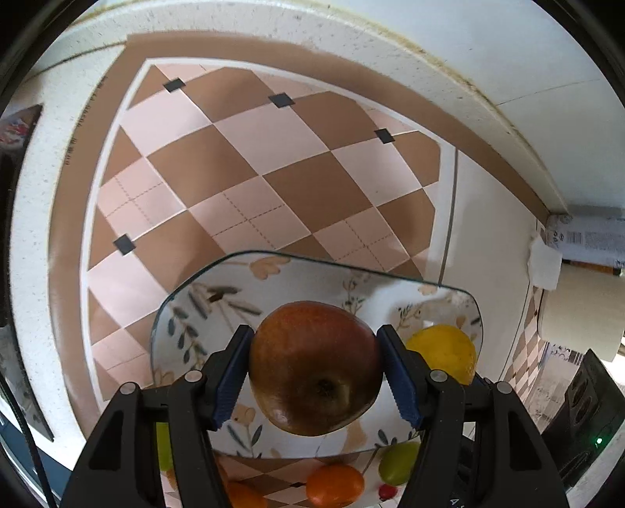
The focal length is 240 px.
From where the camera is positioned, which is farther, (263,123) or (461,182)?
(461,182)

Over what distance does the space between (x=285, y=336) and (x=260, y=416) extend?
0.114 m

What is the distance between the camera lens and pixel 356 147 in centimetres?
15.7

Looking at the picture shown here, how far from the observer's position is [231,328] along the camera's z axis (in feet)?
0.461

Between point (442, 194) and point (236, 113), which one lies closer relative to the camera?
point (236, 113)

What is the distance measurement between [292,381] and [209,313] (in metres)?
0.076

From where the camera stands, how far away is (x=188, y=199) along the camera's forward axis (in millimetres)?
132

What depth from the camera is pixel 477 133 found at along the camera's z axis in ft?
0.601

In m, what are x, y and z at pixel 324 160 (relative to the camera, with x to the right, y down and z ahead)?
(0.007, -0.071, 0.152)

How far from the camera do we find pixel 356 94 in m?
0.151

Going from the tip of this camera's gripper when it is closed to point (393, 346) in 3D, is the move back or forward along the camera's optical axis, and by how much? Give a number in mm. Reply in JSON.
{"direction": "back", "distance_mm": 36}

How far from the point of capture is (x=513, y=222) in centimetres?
22.4

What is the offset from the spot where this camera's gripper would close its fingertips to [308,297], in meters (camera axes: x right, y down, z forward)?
(-0.003, -0.015, 0.017)

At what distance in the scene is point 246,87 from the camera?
5.11 inches

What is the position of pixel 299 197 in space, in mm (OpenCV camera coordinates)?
(-9, -44, 151)

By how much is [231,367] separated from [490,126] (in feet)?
0.953

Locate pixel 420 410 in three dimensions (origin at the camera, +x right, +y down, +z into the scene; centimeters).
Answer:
(3.4, 4.6, 6.1)

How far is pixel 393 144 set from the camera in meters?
0.165

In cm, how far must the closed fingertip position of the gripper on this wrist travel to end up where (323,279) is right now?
2.8

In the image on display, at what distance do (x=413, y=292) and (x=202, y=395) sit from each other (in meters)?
0.146

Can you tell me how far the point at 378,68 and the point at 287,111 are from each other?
3.63 inches

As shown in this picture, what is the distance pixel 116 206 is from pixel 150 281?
0.191 feet

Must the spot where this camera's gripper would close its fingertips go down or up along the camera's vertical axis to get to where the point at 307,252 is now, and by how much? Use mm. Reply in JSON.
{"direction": "up", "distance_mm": 43}

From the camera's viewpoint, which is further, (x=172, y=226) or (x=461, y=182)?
(x=461, y=182)

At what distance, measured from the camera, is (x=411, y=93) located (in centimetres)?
16.1
